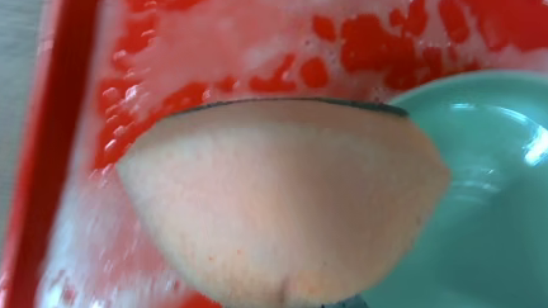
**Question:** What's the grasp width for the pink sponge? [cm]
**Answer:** approx. 4.3 centimetres

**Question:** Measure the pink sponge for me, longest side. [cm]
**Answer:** approx. 6.3 centimetres

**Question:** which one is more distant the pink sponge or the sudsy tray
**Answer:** the sudsy tray

